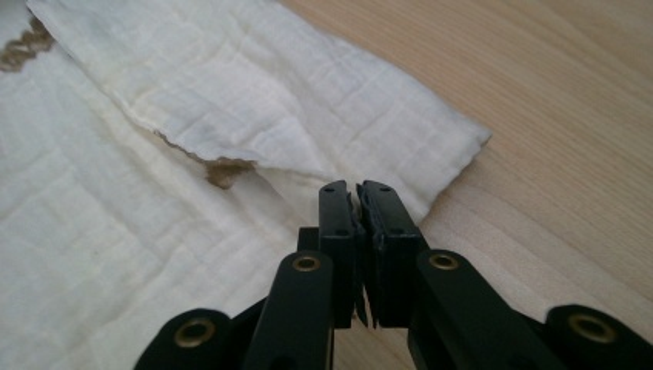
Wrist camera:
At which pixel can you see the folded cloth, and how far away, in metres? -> [231, 99], 0.15 metres
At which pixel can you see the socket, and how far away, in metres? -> No socket visible
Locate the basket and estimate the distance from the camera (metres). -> No basket in view
